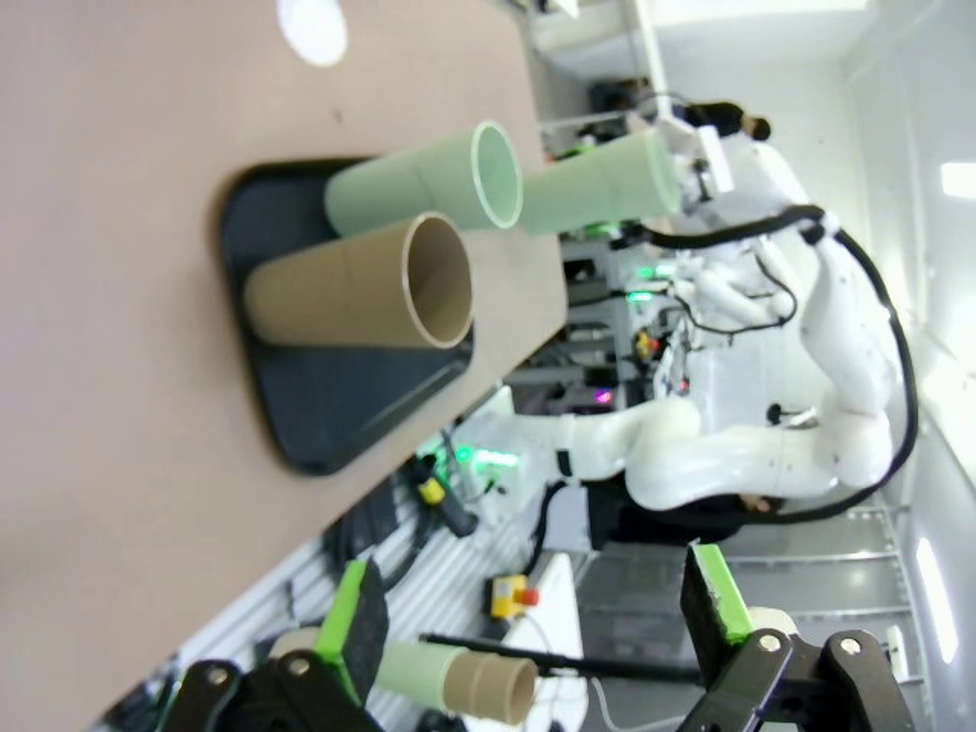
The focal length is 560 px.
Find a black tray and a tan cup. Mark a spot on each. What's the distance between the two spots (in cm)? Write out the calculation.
Black tray: at (333, 400), depth: about 48.0 cm
Tan cup: at (391, 285), depth: about 31.4 cm
Gap across the image: about 11.0 cm
Depth gap = 48.0 - 31.4 = 16.6 cm
Straight-line distance = sqrt(gap across the image^2 + depth gap^2) = sqrt(11.0^2 + 16.6^2) = 19.9 cm
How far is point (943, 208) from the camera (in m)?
2.860
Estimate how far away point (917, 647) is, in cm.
230.3
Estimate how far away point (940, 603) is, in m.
2.369
